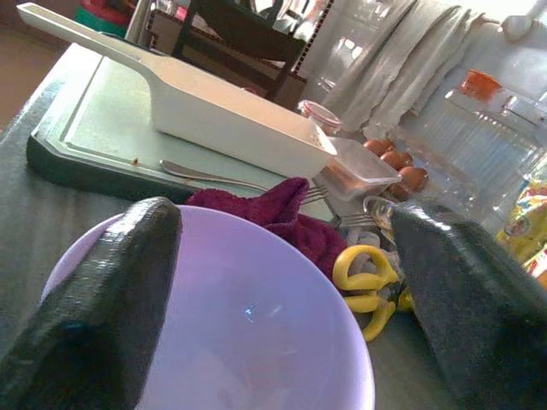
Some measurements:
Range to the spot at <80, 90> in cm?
32.4 centimeters
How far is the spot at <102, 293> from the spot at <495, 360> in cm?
6.9 centimeters
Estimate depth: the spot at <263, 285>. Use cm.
20.3 centimeters
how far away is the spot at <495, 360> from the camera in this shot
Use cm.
6.0 centimeters
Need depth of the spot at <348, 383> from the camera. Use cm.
15.0 centimeters
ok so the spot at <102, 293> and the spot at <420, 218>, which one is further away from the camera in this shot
the spot at <420, 218>
